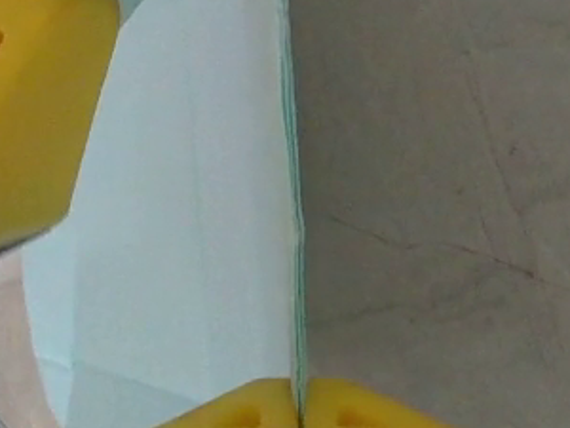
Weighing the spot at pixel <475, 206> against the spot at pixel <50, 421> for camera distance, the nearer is the spot at pixel <475, 206>.
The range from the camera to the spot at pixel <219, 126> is 26 centimetres.
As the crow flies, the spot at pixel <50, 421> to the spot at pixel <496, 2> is 35 centimetres.
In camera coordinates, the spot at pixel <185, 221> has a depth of 29 centimetres.
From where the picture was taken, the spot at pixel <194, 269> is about 29 centimetres away.
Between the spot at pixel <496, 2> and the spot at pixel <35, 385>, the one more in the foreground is the spot at pixel <496, 2>.
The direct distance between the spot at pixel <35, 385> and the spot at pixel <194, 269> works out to 18 centimetres.
